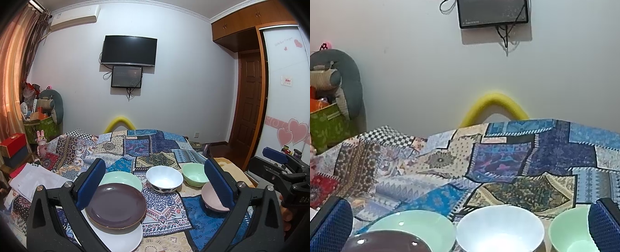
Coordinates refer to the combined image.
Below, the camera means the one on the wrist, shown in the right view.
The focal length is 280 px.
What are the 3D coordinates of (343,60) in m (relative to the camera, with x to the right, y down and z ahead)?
(-0.781, -0.420, 1.663)

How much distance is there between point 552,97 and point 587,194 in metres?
1.05

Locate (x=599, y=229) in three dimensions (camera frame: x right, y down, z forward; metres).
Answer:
(0.055, 0.042, 0.101)

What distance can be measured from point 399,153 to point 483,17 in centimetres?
84.8

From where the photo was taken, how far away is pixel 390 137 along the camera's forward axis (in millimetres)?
1109

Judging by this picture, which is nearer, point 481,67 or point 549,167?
point 549,167

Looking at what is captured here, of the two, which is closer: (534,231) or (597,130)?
(534,231)

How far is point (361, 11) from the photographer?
1635 millimetres

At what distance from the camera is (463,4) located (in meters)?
1.42

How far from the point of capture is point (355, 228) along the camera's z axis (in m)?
0.62

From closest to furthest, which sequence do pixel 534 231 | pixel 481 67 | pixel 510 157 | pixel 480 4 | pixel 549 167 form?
1. pixel 534 231
2. pixel 549 167
3. pixel 510 157
4. pixel 480 4
5. pixel 481 67

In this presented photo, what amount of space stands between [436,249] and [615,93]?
1.41 meters

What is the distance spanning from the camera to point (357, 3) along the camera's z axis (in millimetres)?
1625

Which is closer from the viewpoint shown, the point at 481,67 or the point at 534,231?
the point at 534,231

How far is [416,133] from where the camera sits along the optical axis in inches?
71.61

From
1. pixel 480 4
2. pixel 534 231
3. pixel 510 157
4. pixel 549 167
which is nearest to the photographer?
pixel 534 231

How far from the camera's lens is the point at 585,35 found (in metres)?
1.39

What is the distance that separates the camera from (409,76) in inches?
67.08

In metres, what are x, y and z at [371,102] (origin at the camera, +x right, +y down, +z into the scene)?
(-0.629, -0.158, 1.820)

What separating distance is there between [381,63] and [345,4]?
19.60 inches

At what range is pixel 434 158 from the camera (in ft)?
2.99

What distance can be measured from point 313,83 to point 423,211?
4.714 ft

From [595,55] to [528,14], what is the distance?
43.5cm
